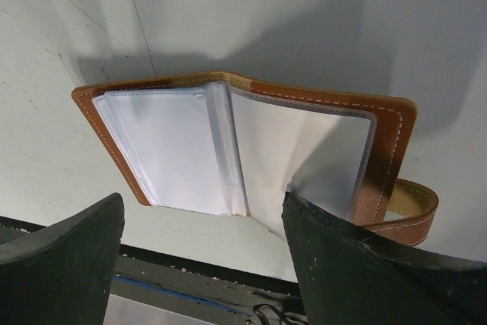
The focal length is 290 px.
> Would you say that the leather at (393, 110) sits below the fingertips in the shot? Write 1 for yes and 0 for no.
0
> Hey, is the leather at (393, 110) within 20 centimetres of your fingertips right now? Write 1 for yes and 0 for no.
1
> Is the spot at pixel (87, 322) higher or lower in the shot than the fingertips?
lower
